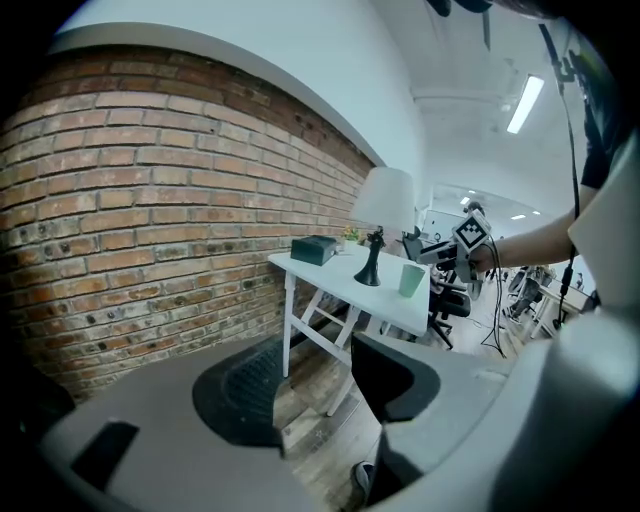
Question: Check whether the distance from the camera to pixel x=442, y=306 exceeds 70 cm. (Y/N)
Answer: Y

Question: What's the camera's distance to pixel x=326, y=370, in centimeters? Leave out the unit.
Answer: 89.1

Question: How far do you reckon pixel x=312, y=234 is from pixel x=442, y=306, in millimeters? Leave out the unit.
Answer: 1302

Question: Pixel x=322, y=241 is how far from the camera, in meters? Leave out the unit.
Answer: 0.688

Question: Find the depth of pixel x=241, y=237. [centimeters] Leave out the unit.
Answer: 55.5

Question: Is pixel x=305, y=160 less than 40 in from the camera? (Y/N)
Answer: Y

